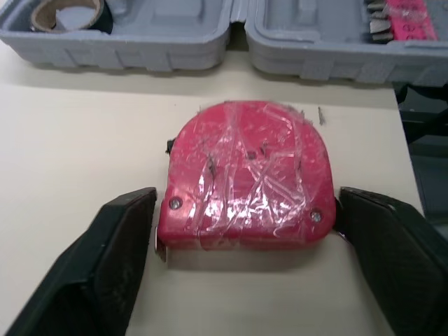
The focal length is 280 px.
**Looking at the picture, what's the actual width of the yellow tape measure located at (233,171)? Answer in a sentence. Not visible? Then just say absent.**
absent

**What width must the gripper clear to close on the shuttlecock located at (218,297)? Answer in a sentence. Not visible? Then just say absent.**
absent

**Find the red tape measure. Give the pixel, then the depth in m. Not visible? Then just say absent.**
(245,175), 0.089 m

